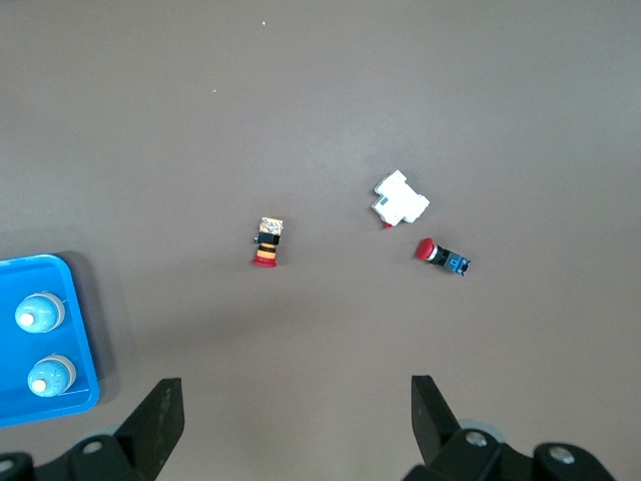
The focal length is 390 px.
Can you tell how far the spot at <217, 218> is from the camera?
24 in
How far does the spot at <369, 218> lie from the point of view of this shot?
25 in
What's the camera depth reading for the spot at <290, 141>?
24 in
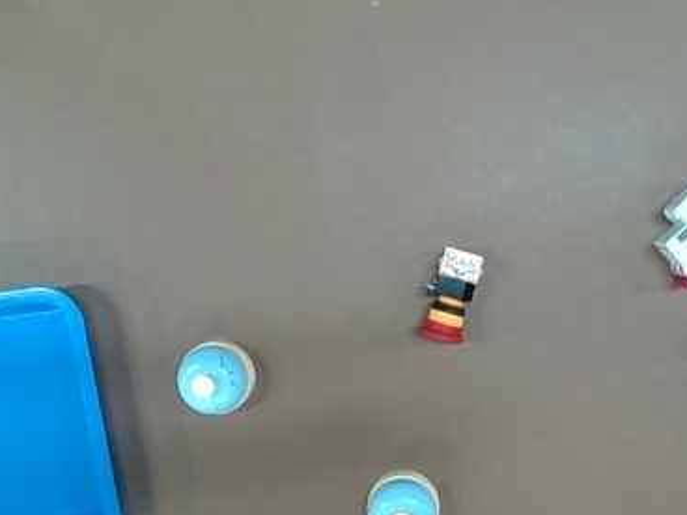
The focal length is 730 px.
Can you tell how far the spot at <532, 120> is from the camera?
23 in
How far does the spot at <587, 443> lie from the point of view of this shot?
24 in
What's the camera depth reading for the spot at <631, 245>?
23 in
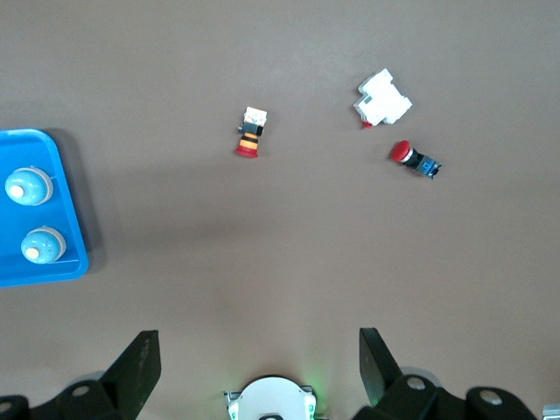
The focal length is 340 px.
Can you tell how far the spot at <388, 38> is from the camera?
21 in
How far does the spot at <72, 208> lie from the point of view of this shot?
22 in
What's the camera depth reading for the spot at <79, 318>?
26 in
